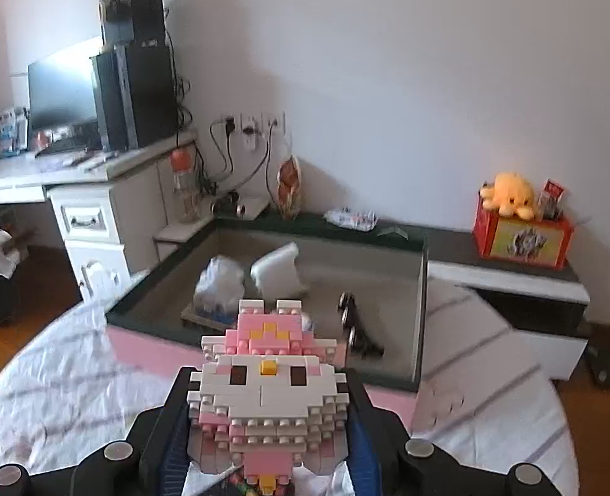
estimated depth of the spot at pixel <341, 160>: 135 centimeters
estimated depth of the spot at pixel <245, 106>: 134 centimeters
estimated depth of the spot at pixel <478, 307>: 40 centimeters
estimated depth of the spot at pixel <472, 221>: 131 centimeters
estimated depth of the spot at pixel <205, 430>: 8 centimeters
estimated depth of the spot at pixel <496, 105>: 112 centimeters
